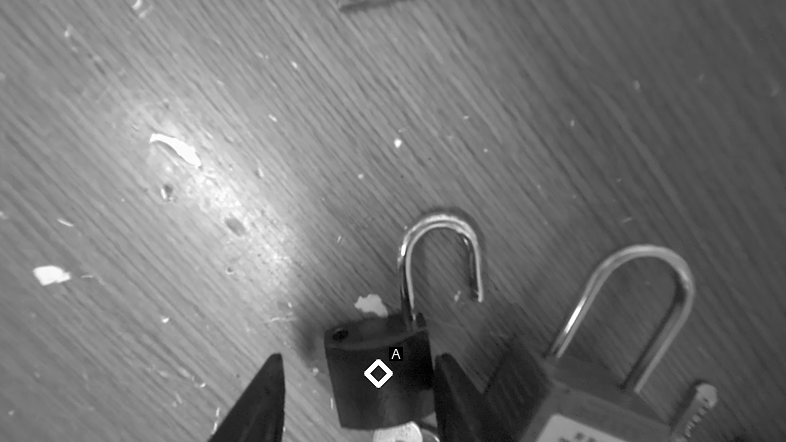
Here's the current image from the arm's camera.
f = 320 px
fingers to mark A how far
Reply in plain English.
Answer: The separation between the fingertips and mark A measures 0.6 centimetres.
